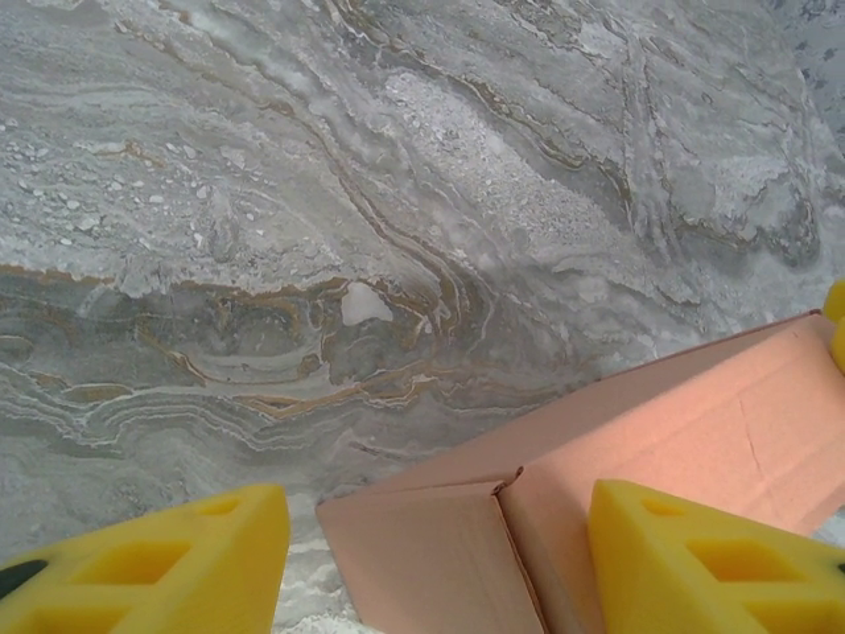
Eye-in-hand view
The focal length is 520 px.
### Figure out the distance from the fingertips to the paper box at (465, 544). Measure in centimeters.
approximately 1.7 centimeters

